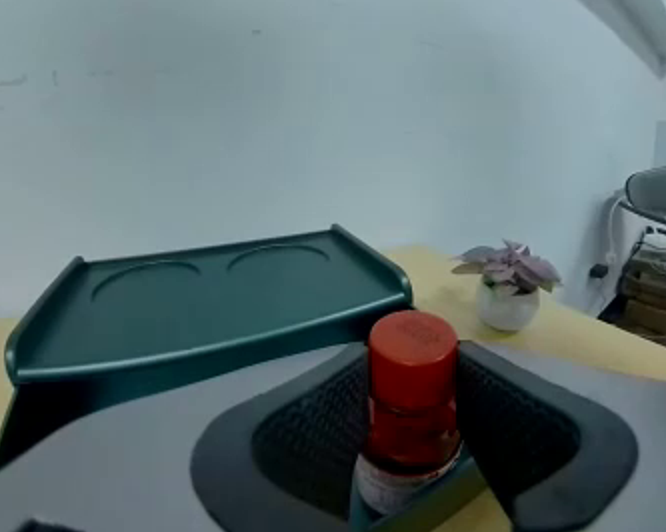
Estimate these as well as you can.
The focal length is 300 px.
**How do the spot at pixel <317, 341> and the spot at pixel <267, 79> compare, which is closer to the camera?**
spot at pixel <317, 341>

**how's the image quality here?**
Slightly soft, dim, cool tint

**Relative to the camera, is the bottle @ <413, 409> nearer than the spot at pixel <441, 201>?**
yes

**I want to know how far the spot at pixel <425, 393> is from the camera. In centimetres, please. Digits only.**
10.7

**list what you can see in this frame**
A red-capped bottle, dark gripper jaws, a dark green tray-like stand, a potted plant with purplish leaves, a yellowish tabletop, a pale wall and some dark items at the right edge.

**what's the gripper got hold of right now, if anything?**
It has a bottle with a red cap between its two dark jaws.

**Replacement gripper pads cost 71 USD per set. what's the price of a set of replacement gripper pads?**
71 USD

